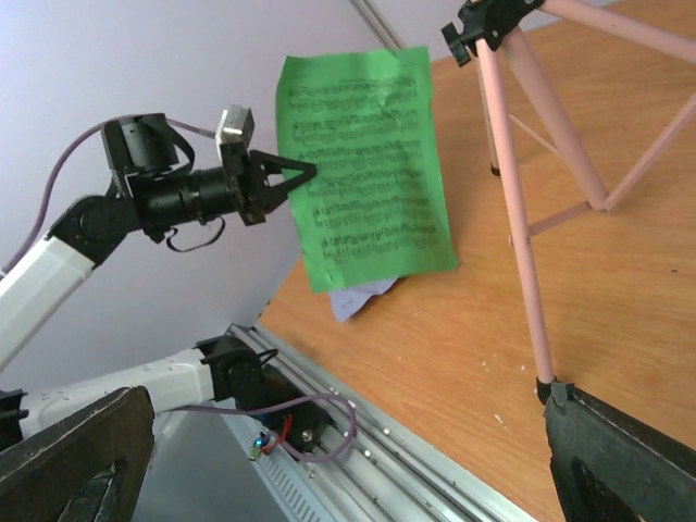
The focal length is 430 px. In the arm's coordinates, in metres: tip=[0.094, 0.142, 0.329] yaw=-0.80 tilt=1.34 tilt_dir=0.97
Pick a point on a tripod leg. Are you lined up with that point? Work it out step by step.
Tripod leg: at (525, 65)
Going straight down, the gripper lands: below the picture
Error right in the picture: about 0.087 m
Error up in the picture: about 0.281 m
Picture right, in the arm's axes = (cos(yaw), sin(yaw)) = (cos(-0.80), sin(-0.80)) = (0.697, -0.717)
Picture up, in the arm's axes = (-sin(yaw), cos(yaw)) = (0.717, 0.697)
Move = error right * picture right + error up * picture up = 0.087 * (0.697, -0.717) + 0.281 * (0.717, 0.697) = (0.262, 0.133) m
New position = tip + move = (0.094, 0.142) + (0.262, 0.133) = (0.356, 0.275) m
Length of the move = sqrt(0.262^2 + 0.133^2) = 0.294 m
Lined up (within 0.02 m)? 0.294 >= 0.02, so no
